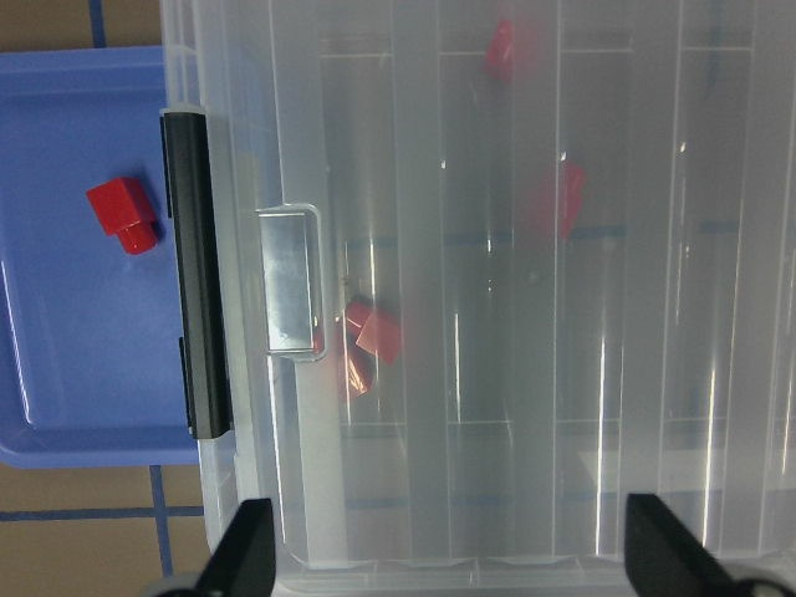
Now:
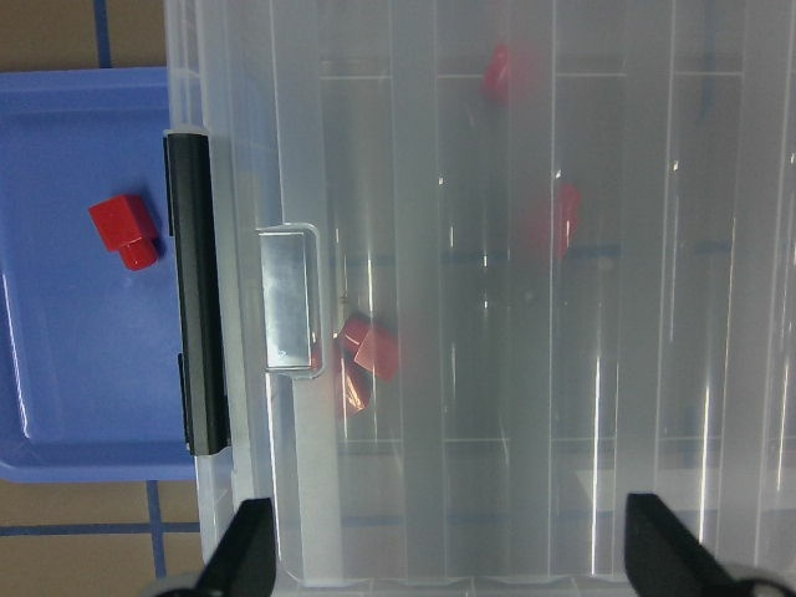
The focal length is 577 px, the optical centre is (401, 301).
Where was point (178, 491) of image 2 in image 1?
[181, 475]
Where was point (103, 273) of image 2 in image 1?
[102, 257]
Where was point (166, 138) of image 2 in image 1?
[162, 118]
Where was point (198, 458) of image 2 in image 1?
[201, 442]
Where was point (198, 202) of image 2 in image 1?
[196, 182]
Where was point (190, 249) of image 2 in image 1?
[190, 231]
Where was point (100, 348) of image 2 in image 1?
[100, 333]
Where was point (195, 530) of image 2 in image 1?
[199, 514]
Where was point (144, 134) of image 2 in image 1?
[142, 116]
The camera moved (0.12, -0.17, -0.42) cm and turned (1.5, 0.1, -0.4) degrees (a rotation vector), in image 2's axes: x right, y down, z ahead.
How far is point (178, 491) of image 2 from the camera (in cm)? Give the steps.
In image 1: (181, 475)
Lens distortion: small
Corrected for the turn = (181, 475) rotated by (-1.5, -0.1, 0.4) degrees = (177, 490)
Parallax in x = 177 − 178 = -1 px, too small to triangulate
Estimated depth ≈ 51.2 cm
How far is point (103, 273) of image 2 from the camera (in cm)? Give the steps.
In image 1: (102, 257)
Lens distortion: small
Corrected for the turn = (102, 257) rotated by (-1.5, -0.1, 0.4) degrees = (101, 270)
Parallax in y = 270 − 273 = -3 px, too small to triangulate
Estimated depth ≈ 48.3 cm
